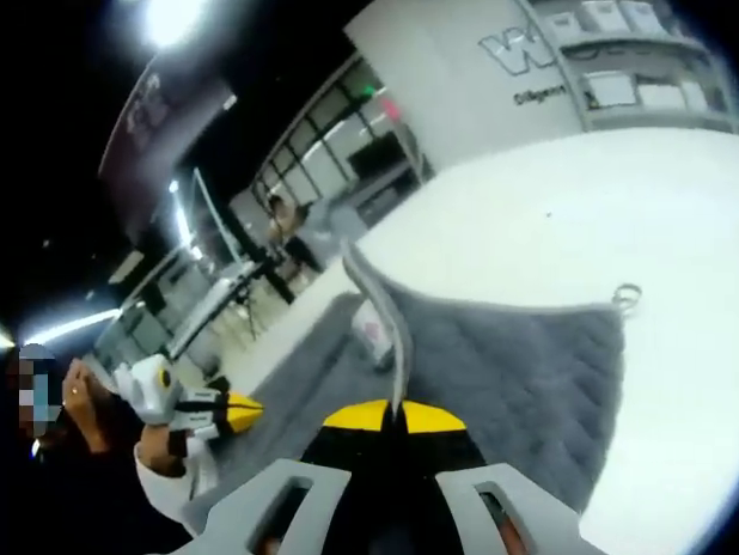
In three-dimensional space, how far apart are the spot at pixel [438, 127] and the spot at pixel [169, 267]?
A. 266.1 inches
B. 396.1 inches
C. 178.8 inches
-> C
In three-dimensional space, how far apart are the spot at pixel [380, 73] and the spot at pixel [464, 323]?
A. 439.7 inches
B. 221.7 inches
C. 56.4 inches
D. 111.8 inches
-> D
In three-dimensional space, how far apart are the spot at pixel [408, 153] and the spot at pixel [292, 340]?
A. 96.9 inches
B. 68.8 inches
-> A
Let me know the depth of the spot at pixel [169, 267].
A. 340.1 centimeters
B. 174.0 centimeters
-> A
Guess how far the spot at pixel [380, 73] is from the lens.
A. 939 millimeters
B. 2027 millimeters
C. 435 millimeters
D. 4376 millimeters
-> B
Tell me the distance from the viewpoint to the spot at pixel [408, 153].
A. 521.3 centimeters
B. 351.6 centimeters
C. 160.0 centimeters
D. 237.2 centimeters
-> D
